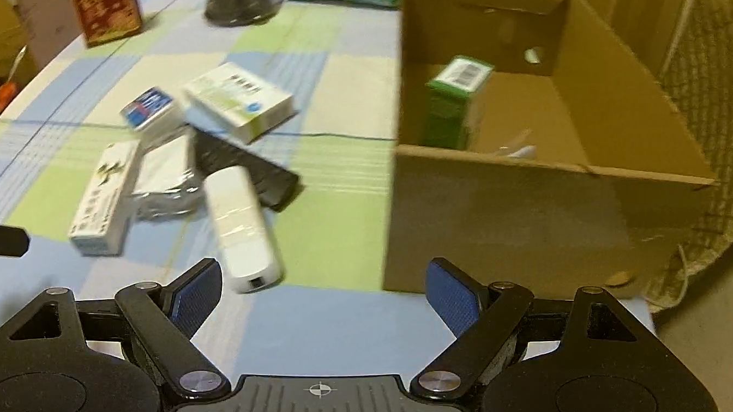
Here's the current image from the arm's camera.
1. Does the white remote located at (249,262) have a width above 59 millimeters?
no
2. So to get the cardboard box located at (619,181) to the white remote located at (249,262), are we moving it closer to the camera or farther from the camera?
farther
3. Say whether the white remote located at (249,262) appears up or down from the cardboard box located at (619,181) in the image.
down
4. From where the camera sits, is the black remote located at (273,181) closer or farther than the cardboard box located at (619,181)?
farther
